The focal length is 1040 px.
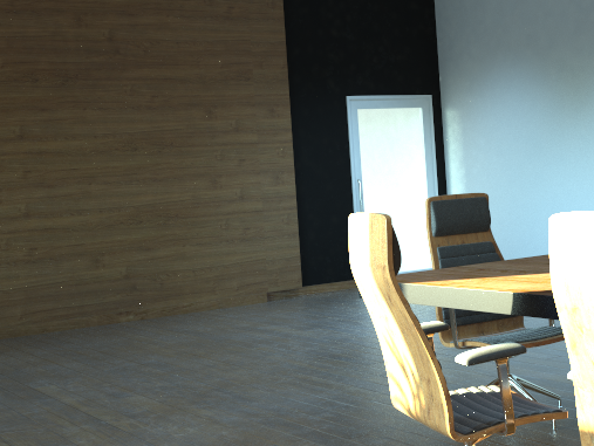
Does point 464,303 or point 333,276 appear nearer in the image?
point 464,303

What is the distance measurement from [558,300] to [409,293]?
1.57 meters

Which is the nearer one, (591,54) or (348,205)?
(591,54)

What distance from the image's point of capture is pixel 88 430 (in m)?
5.63

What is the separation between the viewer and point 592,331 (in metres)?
2.61

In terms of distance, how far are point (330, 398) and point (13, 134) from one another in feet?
16.4

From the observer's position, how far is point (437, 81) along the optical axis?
1223 cm

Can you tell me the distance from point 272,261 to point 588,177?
11.1 feet

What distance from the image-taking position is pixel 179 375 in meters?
7.06

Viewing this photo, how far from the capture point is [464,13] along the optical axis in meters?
11.8

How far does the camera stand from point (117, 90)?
1016cm

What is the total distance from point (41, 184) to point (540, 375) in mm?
5444

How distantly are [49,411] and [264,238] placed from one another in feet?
16.3

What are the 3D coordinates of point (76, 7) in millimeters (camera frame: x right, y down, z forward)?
(-2085, -2049, 9946)

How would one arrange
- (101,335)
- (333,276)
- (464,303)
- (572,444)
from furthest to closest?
(333,276)
(101,335)
(572,444)
(464,303)

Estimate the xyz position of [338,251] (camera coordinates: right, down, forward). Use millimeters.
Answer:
(459, 311, 11534)

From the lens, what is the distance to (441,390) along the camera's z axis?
3.29m

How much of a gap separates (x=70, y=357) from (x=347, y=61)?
16.4 ft

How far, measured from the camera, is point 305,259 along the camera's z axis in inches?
446

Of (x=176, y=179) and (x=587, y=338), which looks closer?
(x=587, y=338)

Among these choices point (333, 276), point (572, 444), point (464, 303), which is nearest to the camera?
point (464, 303)

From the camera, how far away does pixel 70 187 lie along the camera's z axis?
9926mm

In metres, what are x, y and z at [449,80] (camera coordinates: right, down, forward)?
(1.79, -1.68, 12.09)
